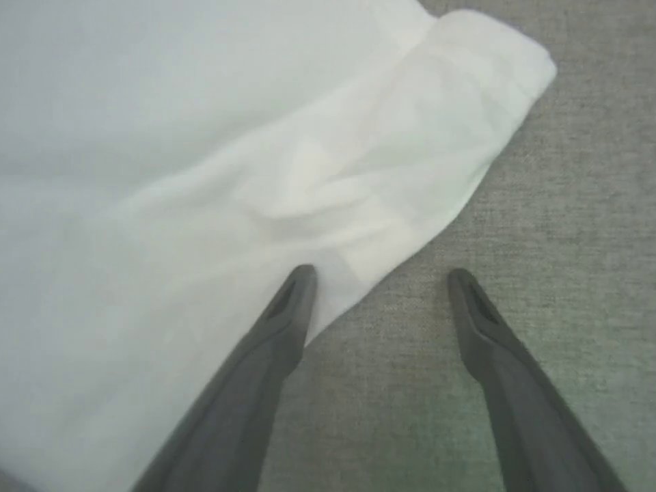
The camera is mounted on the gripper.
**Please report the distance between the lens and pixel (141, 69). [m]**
0.13 m.

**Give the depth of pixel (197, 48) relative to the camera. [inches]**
5 in.

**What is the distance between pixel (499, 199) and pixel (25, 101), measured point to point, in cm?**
19 cm.

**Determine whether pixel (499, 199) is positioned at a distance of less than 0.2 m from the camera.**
Yes.

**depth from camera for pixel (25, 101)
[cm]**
14 cm.

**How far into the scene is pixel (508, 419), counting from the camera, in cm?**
6 cm.

